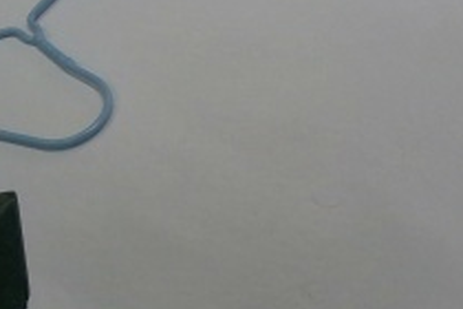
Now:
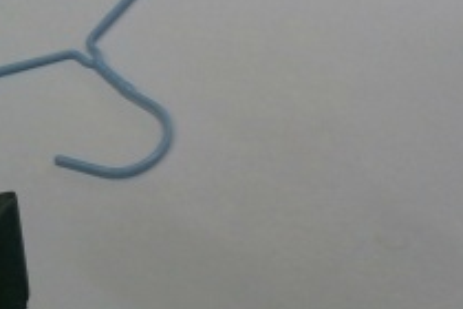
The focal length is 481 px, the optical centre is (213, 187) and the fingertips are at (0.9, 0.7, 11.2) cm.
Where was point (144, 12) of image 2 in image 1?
out of view
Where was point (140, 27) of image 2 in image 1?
[82, 5]
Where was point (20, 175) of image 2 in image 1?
out of view
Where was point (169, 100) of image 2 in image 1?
[110, 74]
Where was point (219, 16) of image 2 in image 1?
out of view
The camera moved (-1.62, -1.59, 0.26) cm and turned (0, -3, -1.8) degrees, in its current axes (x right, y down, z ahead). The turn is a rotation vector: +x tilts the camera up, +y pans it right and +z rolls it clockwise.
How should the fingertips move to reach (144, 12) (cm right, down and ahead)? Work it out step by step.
Match in image 1: out of view, so can't triangulate
Estimated depth ≈ 30.3 cm
Right of the camera = (x - centre x) * depth / focal length = (144 - 213) * 30.3 / 481 = -4.3 cm
Down from the camera = (y - centre y) * depth / focal length = (12 - 187) * 30.3 / 481 = -11.0 cm
Offset = (right, down, depth) - fingertips = (-4.3, -11.0, 30.3) - (0.9, 0.7, 11.2) = (-5.2, -11.7, 19.1) cm
Would the fingertips close on that exact spot? no
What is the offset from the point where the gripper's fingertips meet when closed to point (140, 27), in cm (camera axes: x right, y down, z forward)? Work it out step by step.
Match in image 1: (82, 5)
Lens distortion: small
With the camera's turn undone = (82, 5) rotated by (0, 3, 1.8) degrees = (114, 4)
Shift in x = 114 - 140 = -26 px
Pixels from centre = 114 - 213 = -99 px
Depth = (focal length * move right - pixels from centre * move ahead) / shift = (481 * (-1.62) - (-99) * 0.26) / (-26) = (-779.22 - (-25.74)) / (-26) = -753.48 / (-26) = 29.0 cm
Right of the camera = (x - centre x) * depth / focal length = (140 - 213) * 29.0 / 481 = -4.4 cm
Down from the camera = (y - centre y) * depth / focal length = (27 - 187) * 29.0 / 481 = -9.6 cm
Offset = (right, down, depth) - fingertips = (-4.4, -9.6, 29.0) - (0.9, 0.7, 11.2) = (-5.3, -10.3, 17.8) cm
Would the fingertips close on that exact spot? no
